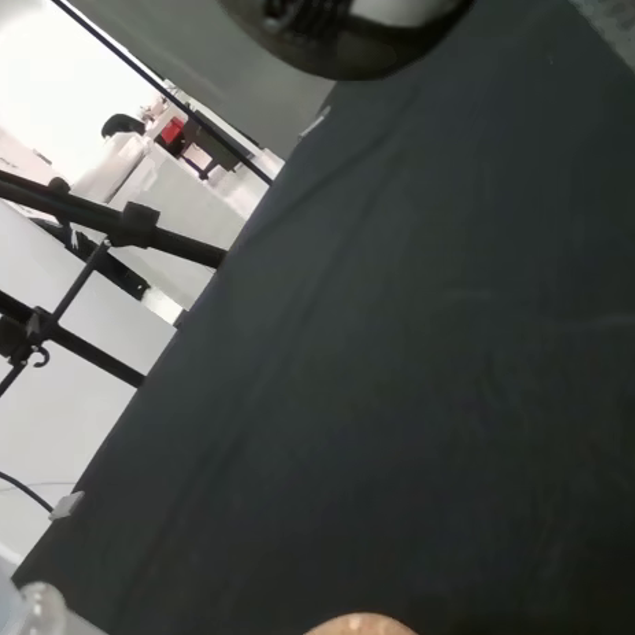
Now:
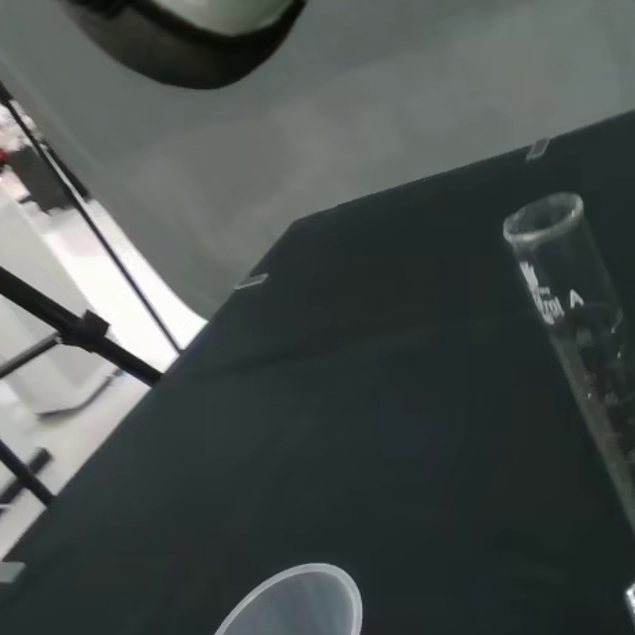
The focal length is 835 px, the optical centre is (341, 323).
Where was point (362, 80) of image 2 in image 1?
out of view
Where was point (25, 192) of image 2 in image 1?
[210, 159]
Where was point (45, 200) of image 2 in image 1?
[226, 162]
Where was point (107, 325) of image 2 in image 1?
[159, 215]
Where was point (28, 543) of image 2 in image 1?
[94, 467]
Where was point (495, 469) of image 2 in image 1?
[546, 200]
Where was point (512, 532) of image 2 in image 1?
[562, 279]
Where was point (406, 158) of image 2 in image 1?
out of view
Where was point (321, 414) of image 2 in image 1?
[354, 226]
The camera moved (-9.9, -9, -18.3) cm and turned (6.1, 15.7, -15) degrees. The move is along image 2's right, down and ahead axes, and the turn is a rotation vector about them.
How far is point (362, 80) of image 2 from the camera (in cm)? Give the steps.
In image 1: out of view, so can't triangulate
Depth ≈ 138.9 cm
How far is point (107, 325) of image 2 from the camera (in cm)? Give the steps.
In image 1: (159, 215)
Lens distortion: small
Without the rotation = (159, 215) rotated by (-6.1, -15.7, 15) degrees = (-69, 219)
Parallax in x = -69 − 107 = -176 px
Pixels from centre = -69 − 341 = -410 px
Depth = (focal length × move right − pixels from centre × move ahead) ÷ parallax = (835 × (-9.9) − (-410) × (-18.3)) ÷ (-176) = (-8266.5 − 7503) ÷ (-176) = -15769.5 ÷ (-176) = 89.6 cm
